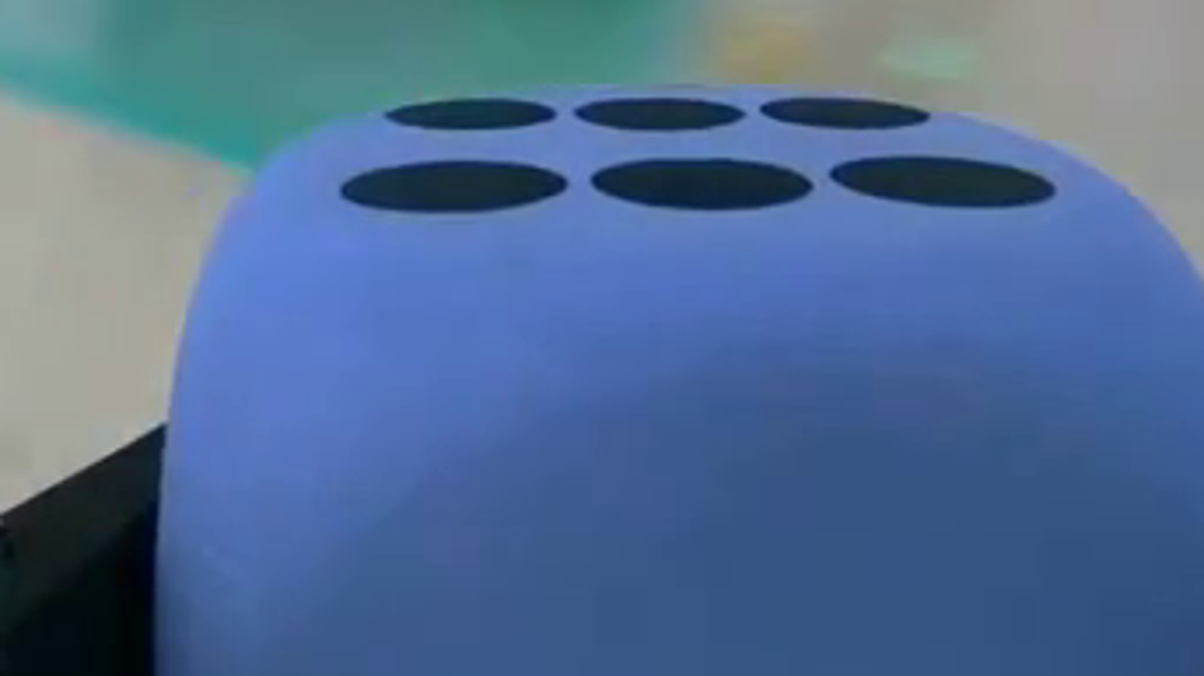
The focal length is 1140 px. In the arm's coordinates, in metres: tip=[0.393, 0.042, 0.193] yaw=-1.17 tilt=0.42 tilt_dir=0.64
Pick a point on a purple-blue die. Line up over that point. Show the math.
Purple-blue die: at (726, 485)
Going straight down, the gripper lands at: (705, 419)
Offset right in the image ≈ 0.002 m
Offset up in the image ≈ 0.002 m
Image right, in the arm's axes = (cos(yaw), sin(yaw)) = (cos(-1.17), sin(-1.17)) = (0.390, -0.921)
Image up, in the arm's axes = (-sin(yaw), cos(yaw)) = (0.921, 0.390)
Move = offset right * image right + offset up * image up = 0.002 * (0.390, -0.921) + 0.002 * (0.921, 0.390) = (0.003, -0.001) m
New position = tip + move = (0.393, 0.042) + (0.003, -0.001) = (0.396, 0.041) m
Distance to move = sqrt(0.003^2 + (-0.001)^2) = 0.003 m
Lined up to begin with (within 0.02 m)? 0.003 < 0.02, so yes
